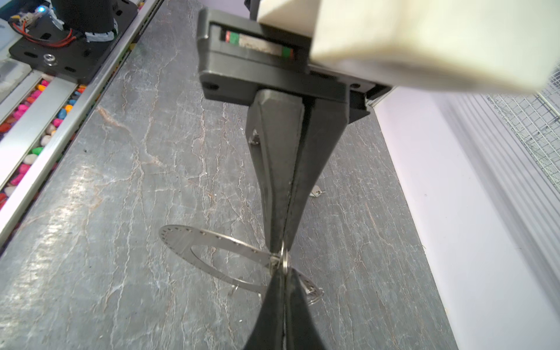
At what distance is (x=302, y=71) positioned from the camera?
9.0 cm

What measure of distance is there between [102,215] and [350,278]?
0.37 meters

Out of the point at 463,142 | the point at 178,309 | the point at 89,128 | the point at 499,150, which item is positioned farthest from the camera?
the point at 463,142

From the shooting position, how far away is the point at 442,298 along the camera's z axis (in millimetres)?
458

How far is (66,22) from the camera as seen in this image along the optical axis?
0.853 feet

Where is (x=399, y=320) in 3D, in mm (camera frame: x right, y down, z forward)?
(213, 261, 360)

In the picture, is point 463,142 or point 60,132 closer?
point 60,132

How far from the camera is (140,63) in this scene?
0.32m

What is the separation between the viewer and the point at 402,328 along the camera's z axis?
0.35 metres

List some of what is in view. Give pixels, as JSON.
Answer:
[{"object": "small pale key", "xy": [316, 192]}, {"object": "grey keyring", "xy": [194, 239]}]

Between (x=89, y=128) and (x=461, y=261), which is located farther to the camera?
(x=461, y=261)

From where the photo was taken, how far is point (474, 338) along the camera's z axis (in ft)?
1.36

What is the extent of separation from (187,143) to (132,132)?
0.223ft

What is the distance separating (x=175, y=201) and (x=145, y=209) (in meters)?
0.03

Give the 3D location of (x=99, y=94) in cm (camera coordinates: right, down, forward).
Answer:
(-25.5, -9.6, 27.2)

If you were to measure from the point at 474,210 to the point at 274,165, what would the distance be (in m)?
0.61

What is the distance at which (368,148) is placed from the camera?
592mm

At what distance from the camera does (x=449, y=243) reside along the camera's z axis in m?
0.49
